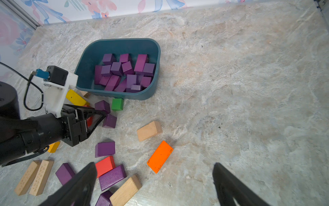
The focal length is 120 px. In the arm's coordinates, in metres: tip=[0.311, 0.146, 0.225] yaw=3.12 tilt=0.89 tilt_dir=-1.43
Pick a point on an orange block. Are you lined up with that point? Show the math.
Orange block: pixel (159, 157)
Where the gripper would land if lowered straight down: (173, 160)
Offset right in the image ≈ -0.028 m
Offset up in the image ≈ 0.007 m
Image right, in the arm's axes = (cos(yaw), sin(yaw)) = (cos(3.12), sin(3.12)) = (-1.000, 0.022)
Image up, in the arm's axes = (-sin(yaw), cos(yaw)) = (-0.022, -1.000)
Move = offset right * image right + offset up * image up = -0.028 * (-1.000, 0.022) + 0.007 * (-0.022, -1.000) = (0.028, -0.008) m
Goal = tip + move = (0.311, 0.146) + (0.028, -0.008) = (0.339, 0.138) m
Distance to move = sqrt(0.028^2 + (-0.008)^2) = 0.029 m
Lined up (within 0.02 m)? 0.029 >= 0.02, so no
